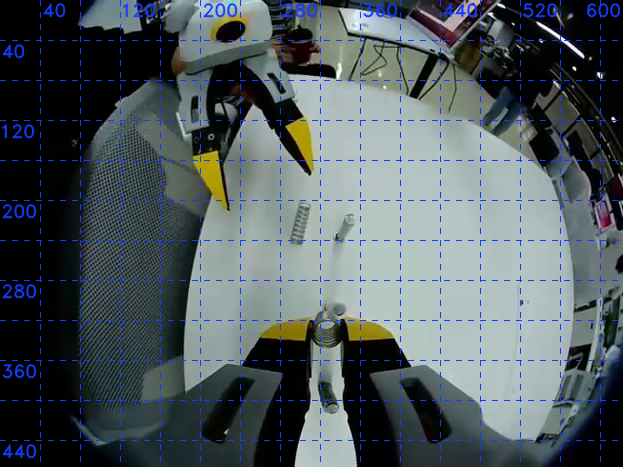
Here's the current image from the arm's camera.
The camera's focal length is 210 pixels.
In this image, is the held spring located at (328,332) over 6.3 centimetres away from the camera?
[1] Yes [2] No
1

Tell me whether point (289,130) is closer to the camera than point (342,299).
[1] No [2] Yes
2

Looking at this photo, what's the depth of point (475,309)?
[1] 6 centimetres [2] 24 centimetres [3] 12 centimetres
2

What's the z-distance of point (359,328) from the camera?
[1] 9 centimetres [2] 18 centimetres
1

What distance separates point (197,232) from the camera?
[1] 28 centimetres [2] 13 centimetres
1

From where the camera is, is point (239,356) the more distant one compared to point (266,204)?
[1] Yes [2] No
2

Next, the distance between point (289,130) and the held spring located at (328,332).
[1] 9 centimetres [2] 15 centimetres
2

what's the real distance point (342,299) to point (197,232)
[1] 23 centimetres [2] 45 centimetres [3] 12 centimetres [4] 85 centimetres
1

